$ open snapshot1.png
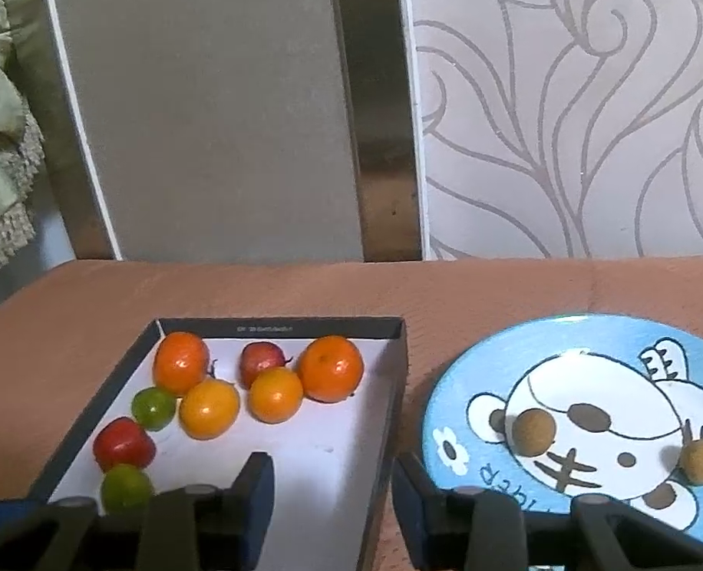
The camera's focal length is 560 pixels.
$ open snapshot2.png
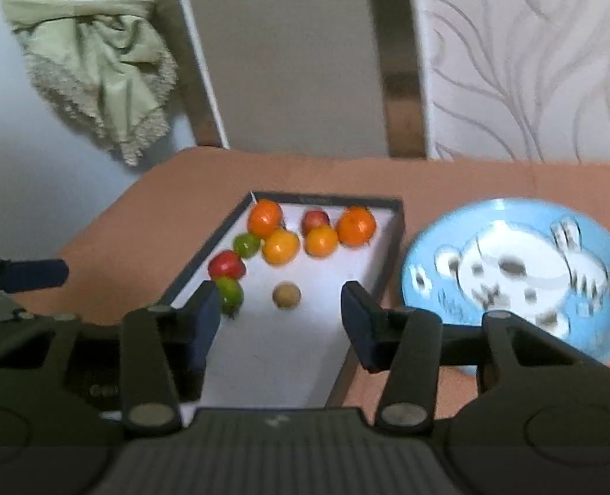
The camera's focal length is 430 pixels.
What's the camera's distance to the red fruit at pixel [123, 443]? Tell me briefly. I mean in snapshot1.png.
Estimated at 29.2 cm.
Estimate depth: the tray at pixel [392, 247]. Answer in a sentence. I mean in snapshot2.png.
The camera is 37.8 cm from the tray at pixel [392, 247].
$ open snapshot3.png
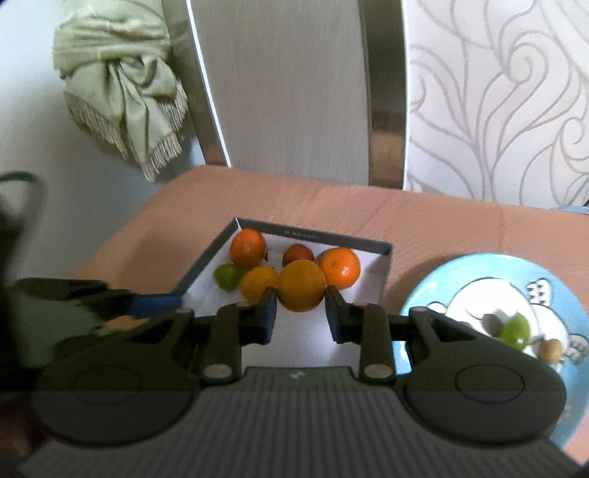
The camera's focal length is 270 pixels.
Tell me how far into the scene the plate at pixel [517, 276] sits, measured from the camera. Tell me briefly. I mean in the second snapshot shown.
35.6 cm, roughly.
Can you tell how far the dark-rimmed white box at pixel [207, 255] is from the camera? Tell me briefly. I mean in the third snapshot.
Looks like 27.0 cm.
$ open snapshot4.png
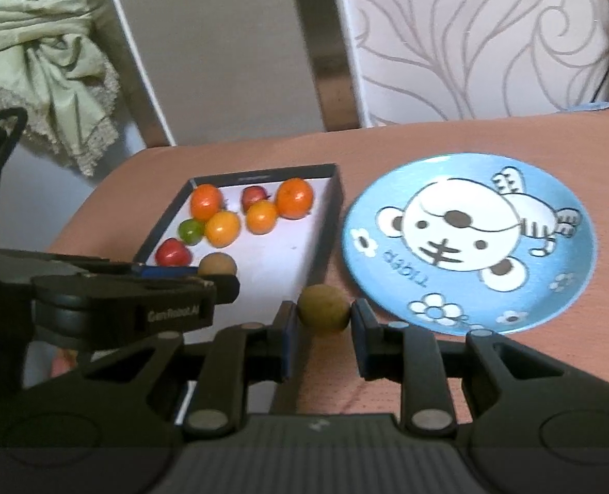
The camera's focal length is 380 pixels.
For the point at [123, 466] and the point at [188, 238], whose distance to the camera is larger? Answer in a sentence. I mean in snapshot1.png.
The point at [188, 238] is farther.
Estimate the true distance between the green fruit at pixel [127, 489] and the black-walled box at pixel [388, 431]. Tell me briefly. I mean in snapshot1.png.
Estimated: 13.9 cm.
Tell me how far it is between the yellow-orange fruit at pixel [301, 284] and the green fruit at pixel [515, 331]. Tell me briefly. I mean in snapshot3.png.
Looks like 18.6 cm.
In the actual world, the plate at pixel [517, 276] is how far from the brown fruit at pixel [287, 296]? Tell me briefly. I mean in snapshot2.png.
Looks like 20.6 cm.
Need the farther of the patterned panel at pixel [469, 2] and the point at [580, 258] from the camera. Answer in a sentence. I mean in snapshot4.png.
The patterned panel at pixel [469, 2] is farther.
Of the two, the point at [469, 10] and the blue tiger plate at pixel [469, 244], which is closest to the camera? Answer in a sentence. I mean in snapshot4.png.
The blue tiger plate at pixel [469, 244] is in front.
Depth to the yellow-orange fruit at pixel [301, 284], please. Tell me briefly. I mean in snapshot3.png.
Looks like 13.7 cm.
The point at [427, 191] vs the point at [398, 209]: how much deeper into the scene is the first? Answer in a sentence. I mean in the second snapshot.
My estimate is 7.0 cm.
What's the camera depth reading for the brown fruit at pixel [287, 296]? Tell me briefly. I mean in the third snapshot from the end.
37.8 cm or so.
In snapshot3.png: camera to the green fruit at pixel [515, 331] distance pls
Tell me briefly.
About 15.8 cm.
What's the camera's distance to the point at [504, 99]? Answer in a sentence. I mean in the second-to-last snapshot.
I'd say 30.2 cm.
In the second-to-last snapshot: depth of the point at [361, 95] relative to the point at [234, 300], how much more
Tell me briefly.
Close to 9.2 cm.
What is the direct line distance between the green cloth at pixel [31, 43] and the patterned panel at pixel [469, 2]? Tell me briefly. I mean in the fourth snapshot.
approx 66.5 cm
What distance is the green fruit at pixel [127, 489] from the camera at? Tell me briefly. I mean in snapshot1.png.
Close to 26.6 cm.
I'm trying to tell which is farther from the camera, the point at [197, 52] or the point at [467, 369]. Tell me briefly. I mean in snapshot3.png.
The point at [197, 52], by depth.
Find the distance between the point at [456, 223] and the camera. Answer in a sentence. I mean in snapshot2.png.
It's roughly 39.3 cm from the lens.
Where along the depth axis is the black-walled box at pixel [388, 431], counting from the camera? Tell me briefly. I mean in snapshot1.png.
About 27.7 cm from the camera.
